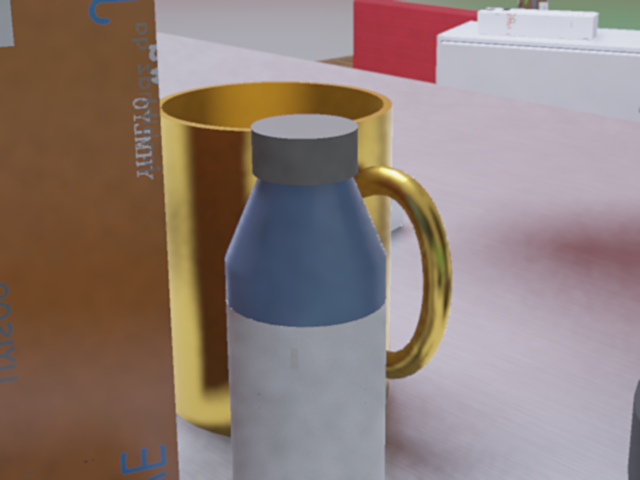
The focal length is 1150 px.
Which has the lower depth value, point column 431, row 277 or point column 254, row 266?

Point column 254, row 266

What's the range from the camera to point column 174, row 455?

13.8 in

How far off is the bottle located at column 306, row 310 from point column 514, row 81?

62.7 in

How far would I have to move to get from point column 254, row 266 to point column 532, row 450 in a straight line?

5.6 in

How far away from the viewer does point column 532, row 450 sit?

15.8 in

